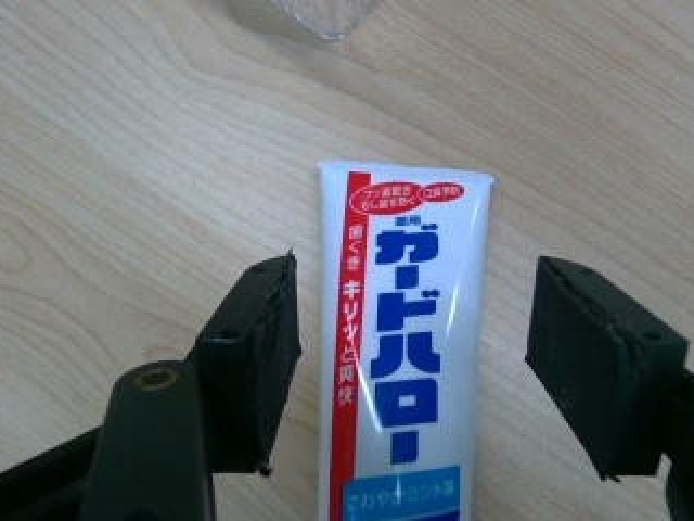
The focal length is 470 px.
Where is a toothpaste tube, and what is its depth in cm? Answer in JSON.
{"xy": [404, 213], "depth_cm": 15.4}
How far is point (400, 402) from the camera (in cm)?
12.9
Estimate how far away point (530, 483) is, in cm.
15.1
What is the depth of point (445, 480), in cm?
12.7
